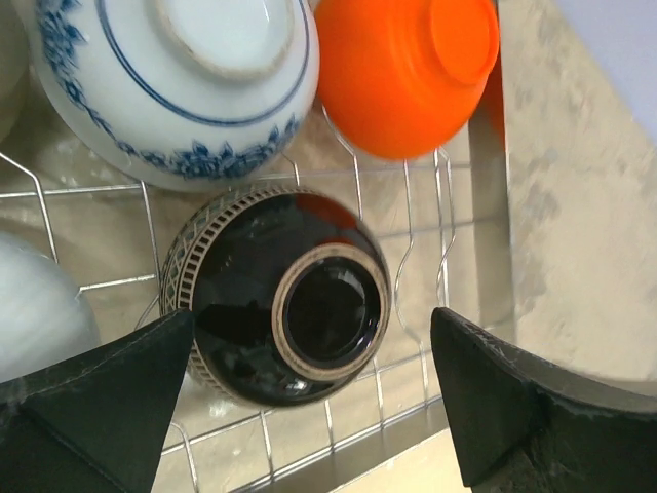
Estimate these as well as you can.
Q1. What distance is the white bowl at pixel <186, 91> from the robot's fingertips? (Unit: cm) Answer in a sentence.
A1. The gap from the gripper tips to the white bowl at pixel <186, 91> is around 9.2 cm.

Q2. Is the orange bowl at pixel <407, 66> at a distance of less than 20 cm from the tips of the gripper fingers? Answer yes or no.
A2. yes

